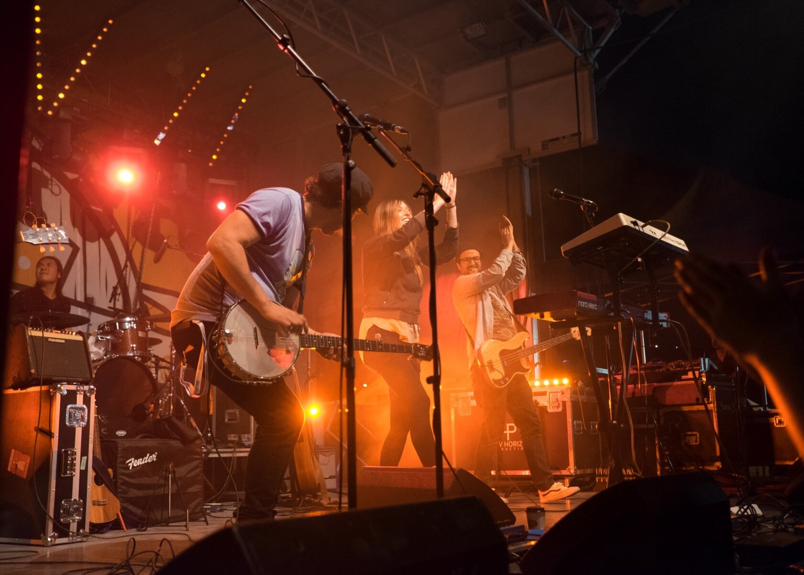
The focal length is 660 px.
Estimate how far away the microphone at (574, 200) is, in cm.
479.3
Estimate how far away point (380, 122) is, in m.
3.035
